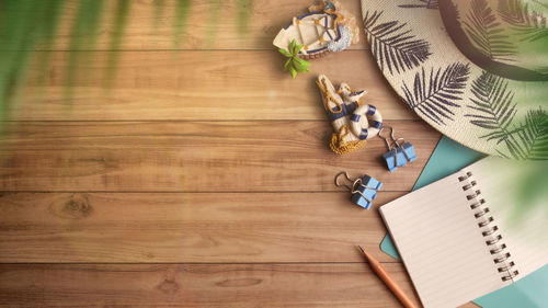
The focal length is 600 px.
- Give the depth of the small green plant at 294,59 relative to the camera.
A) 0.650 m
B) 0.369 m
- A
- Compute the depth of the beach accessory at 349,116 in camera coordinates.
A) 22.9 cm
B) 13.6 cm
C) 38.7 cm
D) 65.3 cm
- D
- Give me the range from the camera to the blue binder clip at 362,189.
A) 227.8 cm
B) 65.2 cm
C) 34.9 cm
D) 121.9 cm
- B
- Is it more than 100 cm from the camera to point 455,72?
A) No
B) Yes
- A
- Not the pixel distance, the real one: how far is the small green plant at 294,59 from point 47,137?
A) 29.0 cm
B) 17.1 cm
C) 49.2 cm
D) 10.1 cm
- A
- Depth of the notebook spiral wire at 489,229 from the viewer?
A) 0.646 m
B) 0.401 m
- A
